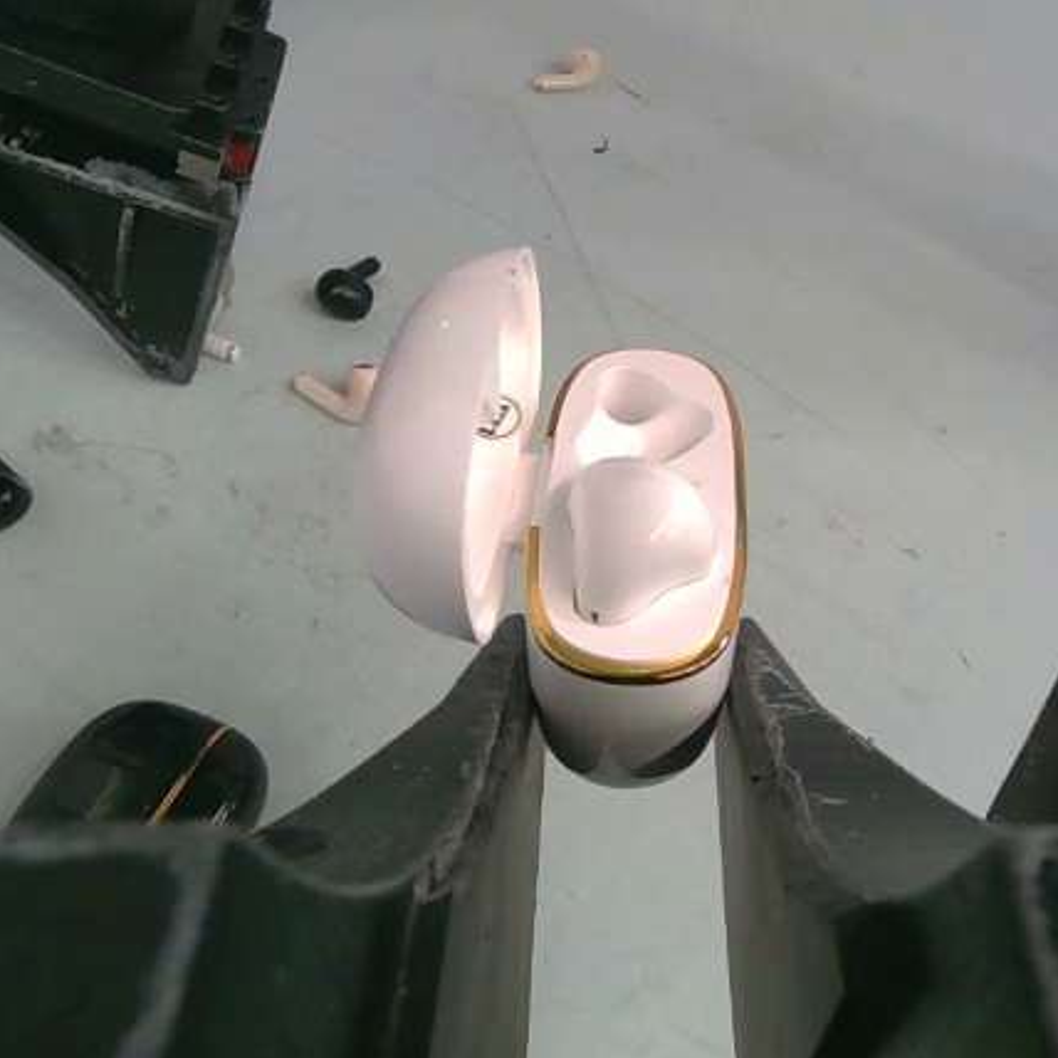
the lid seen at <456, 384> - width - 1.7 cm
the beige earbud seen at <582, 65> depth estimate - 46.0 cm
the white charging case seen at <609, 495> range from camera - 10.6 cm
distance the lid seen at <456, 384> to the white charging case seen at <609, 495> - 1.9 cm
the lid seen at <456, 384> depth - 10.5 cm
